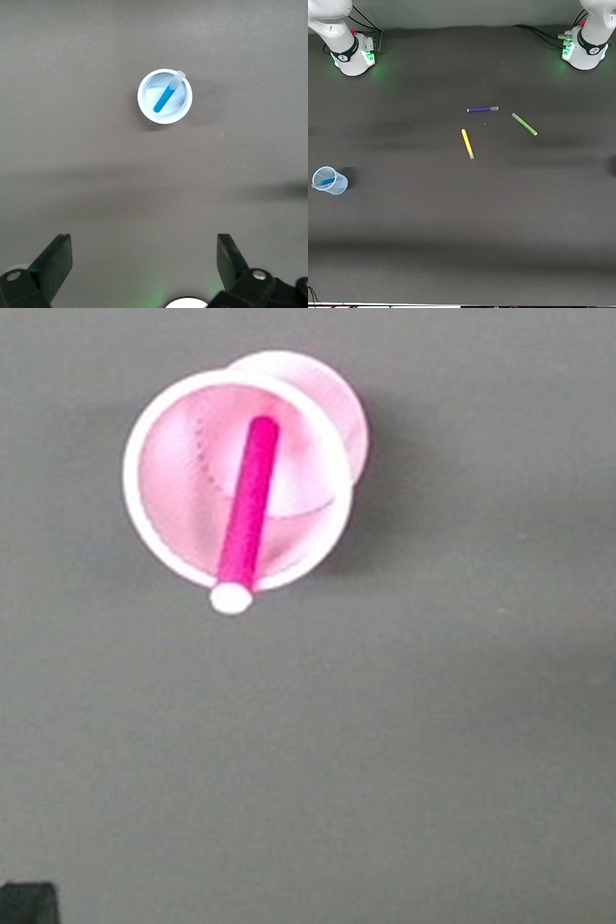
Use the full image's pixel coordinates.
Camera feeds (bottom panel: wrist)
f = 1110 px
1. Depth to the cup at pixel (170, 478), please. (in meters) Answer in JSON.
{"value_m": 0.487}
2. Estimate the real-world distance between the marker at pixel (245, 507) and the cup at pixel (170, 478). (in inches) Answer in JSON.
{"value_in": 1.8}
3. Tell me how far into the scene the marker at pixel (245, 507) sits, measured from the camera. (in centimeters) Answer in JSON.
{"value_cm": 45.9}
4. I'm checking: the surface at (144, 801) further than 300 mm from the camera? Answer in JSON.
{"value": true}
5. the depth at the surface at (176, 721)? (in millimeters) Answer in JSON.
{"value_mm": 596}
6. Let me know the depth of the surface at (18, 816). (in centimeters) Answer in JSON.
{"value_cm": 62.9}
